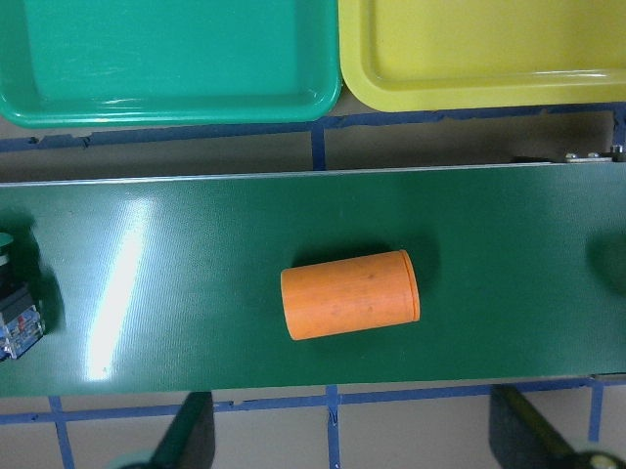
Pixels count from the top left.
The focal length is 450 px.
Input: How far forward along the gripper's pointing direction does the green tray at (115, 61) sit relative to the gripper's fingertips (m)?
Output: 0.194m
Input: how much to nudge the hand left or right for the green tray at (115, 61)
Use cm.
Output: 16.1cm left
